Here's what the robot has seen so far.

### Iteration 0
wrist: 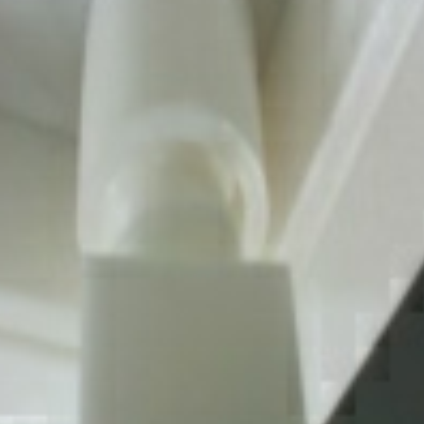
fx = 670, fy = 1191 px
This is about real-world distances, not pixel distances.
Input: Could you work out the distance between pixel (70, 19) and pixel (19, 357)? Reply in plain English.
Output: Measured point to point, pixel (70, 19) and pixel (19, 357) are 3.9 cm apart.

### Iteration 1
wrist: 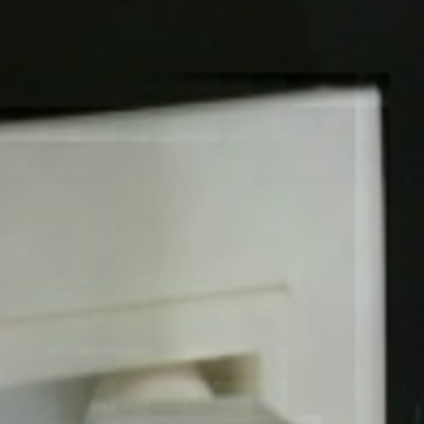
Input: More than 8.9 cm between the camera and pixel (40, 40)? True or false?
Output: True.
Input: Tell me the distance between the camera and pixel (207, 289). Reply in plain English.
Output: The camera is separated from pixel (207, 289) by 13.7 cm.
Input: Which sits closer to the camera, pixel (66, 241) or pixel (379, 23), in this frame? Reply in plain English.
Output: In the depth comparison of pixel (66, 241) and pixel (379, 23), the closer one is pixel (66, 241).
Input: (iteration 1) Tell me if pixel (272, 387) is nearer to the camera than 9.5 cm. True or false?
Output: False.
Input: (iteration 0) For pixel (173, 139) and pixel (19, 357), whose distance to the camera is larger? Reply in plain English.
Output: Of the pair pixel (173, 139) and pixel (19, 357), the one farther out is pixel (19, 357).

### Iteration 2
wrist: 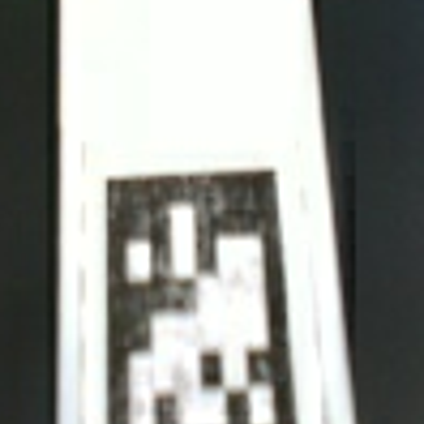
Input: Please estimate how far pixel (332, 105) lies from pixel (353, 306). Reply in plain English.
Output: In the real scene, pixel (332, 105) and pixel (353, 306) are separated by 3.6 cm, point to point.
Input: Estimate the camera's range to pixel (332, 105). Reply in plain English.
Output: Pixel (332, 105) appears at a camera distance of 19.7 cm.
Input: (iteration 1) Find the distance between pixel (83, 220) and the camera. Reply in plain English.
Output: Pixel (83, 220) sits 12.9 cm from the camera.

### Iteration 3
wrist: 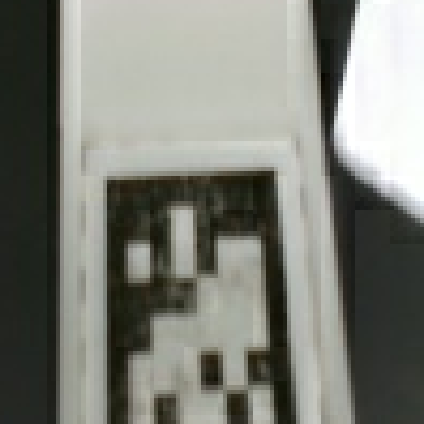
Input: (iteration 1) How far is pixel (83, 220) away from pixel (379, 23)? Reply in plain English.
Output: Pixel (83, 220) and pixel (379, 23) are 8.4 cm apart.
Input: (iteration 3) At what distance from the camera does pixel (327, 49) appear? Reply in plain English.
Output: Relative to the camera, pixel (327, 49) sits at a depth of 24.1 cm.
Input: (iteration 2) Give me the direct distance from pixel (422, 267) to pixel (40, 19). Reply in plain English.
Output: The estimated distance from pixel (40, 19) to pixel (422, 267) is 11.1 cm.
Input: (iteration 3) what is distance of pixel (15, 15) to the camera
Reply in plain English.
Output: The depth of pixel (15, 15) is 22.1 cm.
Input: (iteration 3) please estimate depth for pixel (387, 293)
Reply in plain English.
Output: In camera coordinates, pixel (387, 293) has a depth of 23.7 cm.
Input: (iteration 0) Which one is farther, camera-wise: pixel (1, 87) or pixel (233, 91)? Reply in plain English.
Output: Out of pixel (1, 87) and pixel (233, 91), the one further from the camera is pixel (1, 87).
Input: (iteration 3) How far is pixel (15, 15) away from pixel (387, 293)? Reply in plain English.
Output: The real-world distance between pixel (15, 15) and pixel (387, 293) is approximately 13.7 cm.
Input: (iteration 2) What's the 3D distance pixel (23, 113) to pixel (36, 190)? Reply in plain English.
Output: Pixel (36, 190) lies at a distance from pixel (23, 113) of about 1.4 cm.
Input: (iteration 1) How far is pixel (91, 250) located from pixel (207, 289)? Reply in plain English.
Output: The Euclidean distance from pixel (91, 250) to pixel (207, 289) measures 2.4 cm.
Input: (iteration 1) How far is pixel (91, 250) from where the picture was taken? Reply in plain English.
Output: The estimated depth of pixel (91, 250) from the camera is 13.0 cm.
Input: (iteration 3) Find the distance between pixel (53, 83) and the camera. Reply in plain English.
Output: The range from the camera to pixel (53, 83) is 22.2 cm.
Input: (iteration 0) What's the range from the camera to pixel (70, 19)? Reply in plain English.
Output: Pixel (70, 19) is at a depth of 13.1 cm.
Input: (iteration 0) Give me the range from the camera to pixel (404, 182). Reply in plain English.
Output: Relative to the camera, pixel (404, 182) sits at a depth of 12.0 cm.
